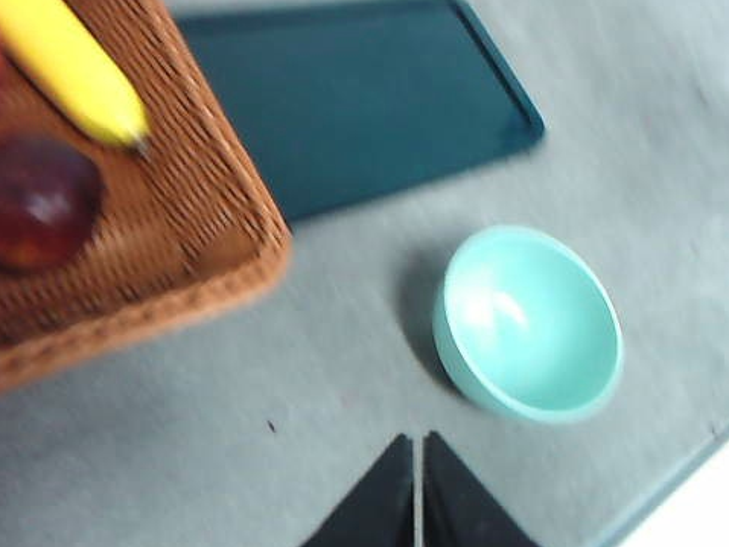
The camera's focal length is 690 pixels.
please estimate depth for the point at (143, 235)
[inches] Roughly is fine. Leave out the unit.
15
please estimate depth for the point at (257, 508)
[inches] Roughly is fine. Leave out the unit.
14
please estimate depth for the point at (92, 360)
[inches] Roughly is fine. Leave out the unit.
14
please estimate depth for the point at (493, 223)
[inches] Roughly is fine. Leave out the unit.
19
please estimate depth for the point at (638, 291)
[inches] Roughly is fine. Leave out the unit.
20
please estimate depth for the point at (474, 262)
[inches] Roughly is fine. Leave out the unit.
17
